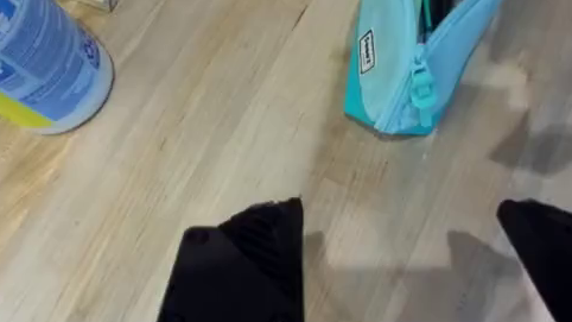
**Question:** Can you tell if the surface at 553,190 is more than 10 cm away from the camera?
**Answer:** yes

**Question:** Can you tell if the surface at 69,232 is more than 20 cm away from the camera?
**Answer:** yes

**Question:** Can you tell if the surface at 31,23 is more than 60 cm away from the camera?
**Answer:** no

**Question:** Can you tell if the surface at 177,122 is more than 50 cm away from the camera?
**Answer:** no

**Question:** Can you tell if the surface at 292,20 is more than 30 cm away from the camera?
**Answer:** yes

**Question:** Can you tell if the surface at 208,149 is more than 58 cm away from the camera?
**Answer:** no

